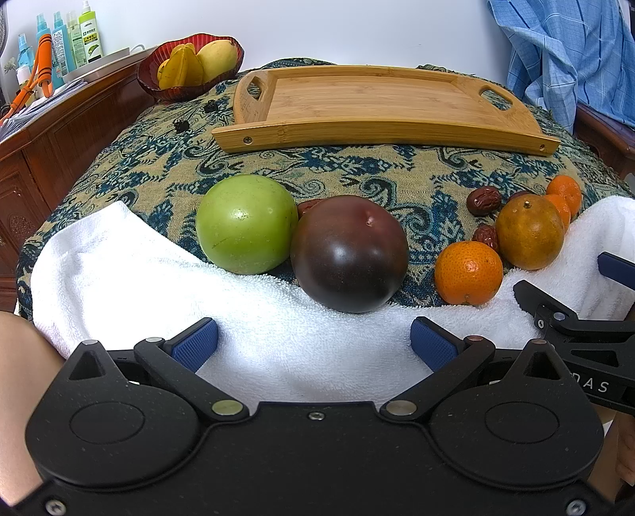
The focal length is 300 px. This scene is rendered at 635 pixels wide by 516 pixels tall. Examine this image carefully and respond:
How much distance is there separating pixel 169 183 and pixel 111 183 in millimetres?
94

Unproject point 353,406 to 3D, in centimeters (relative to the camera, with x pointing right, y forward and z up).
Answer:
(0.9, 6.2, -3.6)

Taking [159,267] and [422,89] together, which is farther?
[422,89]

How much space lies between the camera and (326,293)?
0.463 feet

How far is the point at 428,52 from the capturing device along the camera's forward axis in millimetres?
639

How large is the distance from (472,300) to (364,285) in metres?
0.065

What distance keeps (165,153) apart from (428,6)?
29.51 inches

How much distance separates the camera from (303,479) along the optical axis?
1.60 inches

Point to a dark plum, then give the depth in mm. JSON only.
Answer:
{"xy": [349, 254], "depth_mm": 134}

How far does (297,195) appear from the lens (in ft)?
0.712

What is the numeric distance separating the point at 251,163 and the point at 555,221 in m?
0.242

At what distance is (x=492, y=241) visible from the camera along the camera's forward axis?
17.0cm

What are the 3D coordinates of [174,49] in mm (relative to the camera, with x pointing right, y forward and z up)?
(-248, 386, 351)

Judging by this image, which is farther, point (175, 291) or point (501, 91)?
point (501, 91)

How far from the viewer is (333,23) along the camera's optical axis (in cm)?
58.7

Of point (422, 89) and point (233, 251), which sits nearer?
point (233, 251)

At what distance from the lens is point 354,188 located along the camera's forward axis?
0.222 m

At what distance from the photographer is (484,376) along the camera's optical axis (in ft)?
0.265

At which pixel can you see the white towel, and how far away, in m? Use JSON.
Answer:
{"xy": [277, 337], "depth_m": 0.142}

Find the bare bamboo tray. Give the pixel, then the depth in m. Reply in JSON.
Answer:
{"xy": [380, 106], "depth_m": 0.314}

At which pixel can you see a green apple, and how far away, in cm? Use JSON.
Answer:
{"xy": [246, 224], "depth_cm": 14.4}
